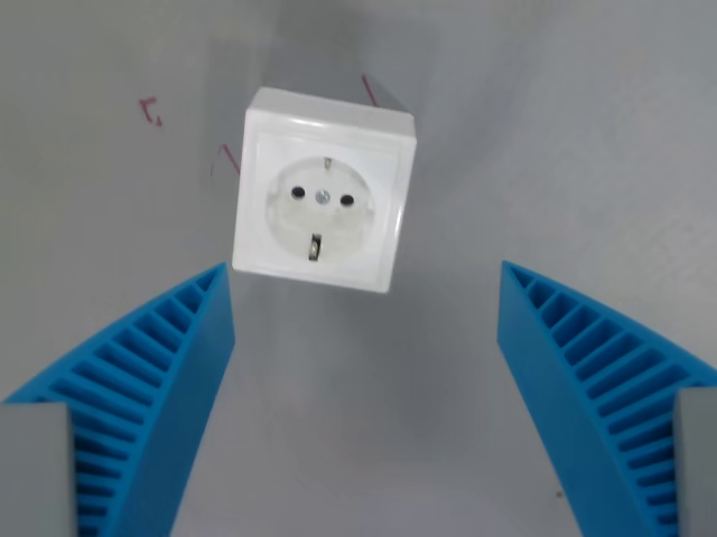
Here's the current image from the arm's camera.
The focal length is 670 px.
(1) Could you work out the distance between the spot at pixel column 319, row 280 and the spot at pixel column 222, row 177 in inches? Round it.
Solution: 3 in
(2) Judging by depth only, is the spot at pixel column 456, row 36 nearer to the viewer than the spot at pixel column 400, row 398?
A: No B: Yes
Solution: B
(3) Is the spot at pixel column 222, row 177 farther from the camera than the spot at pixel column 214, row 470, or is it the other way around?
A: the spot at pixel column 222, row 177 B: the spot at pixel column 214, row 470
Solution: B
